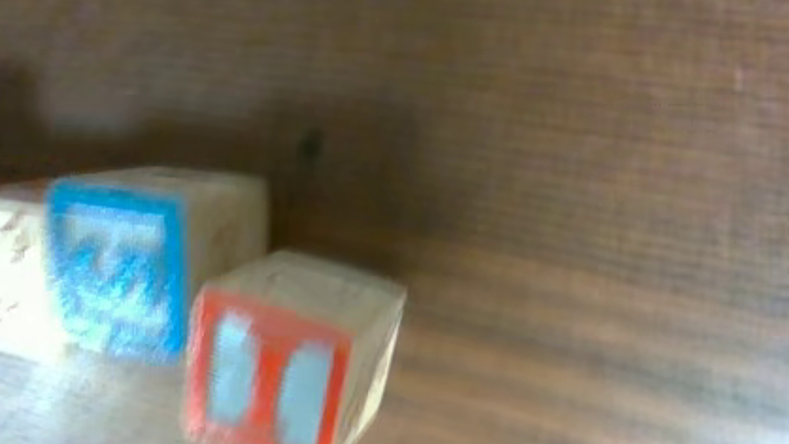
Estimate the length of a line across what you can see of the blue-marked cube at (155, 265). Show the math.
True span ≈ 3.5 cm
Edges: (50, 265), (238, 265)
Apparent span = 238 − 50 = 188 px
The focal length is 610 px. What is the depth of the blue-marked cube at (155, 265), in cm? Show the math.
Depth = focal length × true span / apparent span = 610 × 3.5 / 188 = 11.4 cm
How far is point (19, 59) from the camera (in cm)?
14.2
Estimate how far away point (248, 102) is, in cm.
12.5
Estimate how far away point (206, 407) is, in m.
0.11
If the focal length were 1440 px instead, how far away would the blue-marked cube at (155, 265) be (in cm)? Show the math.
Depth = focal length × true span / apparent span = 1440 × 3.5 / 188 = 26.8 cm
